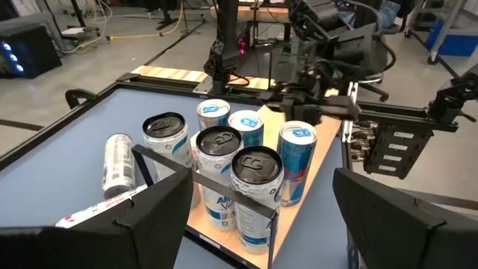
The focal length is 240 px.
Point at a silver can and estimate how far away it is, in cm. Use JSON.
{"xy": [214, 107], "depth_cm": 39.3}
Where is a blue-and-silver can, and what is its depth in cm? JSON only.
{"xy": [244, 120], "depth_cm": 36.7}
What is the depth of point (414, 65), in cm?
293.8
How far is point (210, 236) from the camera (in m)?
0.368
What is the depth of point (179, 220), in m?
0.088
